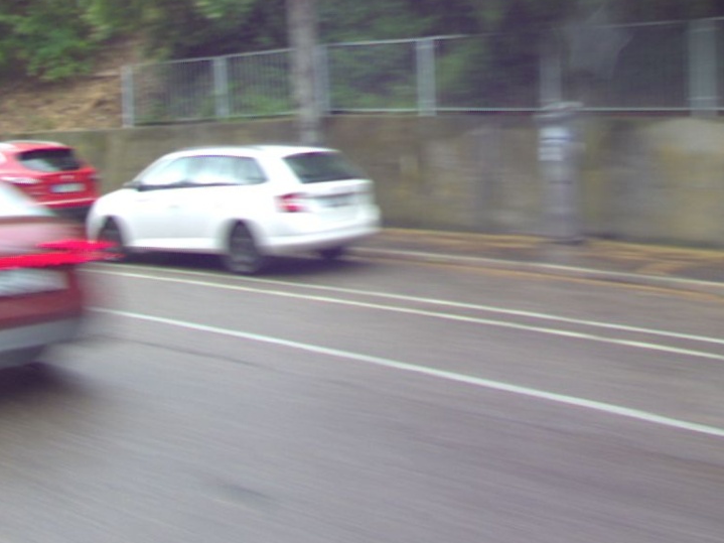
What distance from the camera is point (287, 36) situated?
19501 mm

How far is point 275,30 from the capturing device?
19296mm

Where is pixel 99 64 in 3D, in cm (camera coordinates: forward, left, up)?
(2360, 622, 476)

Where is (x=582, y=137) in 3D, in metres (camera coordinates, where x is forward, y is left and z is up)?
(13.11, -2.93, 1.71)

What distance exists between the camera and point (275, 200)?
11.3m

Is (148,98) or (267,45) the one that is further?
(148,98)

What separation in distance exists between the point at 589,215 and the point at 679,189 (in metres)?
1.30

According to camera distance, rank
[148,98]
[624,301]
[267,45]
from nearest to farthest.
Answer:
[624,301] → [267,45] → [148,98]

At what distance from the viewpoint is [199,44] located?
18398mm

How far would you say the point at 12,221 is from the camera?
5.36 meters

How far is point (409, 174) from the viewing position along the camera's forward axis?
15.4 m

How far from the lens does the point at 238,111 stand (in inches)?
749

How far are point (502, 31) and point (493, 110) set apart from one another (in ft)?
3.76

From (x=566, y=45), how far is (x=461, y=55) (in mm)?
3490

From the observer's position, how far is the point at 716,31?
13667mm

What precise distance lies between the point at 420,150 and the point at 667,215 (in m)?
4.24

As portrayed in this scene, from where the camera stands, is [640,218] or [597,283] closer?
[597,283]

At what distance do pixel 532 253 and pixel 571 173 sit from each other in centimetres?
127

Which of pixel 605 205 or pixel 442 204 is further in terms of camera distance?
pixel 442 204

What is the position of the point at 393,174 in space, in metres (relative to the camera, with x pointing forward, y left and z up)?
(15.61, -0.49, 1.47)

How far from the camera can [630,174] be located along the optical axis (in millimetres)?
12704

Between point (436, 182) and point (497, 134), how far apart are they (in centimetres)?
125

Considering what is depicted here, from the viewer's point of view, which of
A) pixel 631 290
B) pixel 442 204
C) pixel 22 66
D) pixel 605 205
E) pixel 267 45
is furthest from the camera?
pixel 22 66
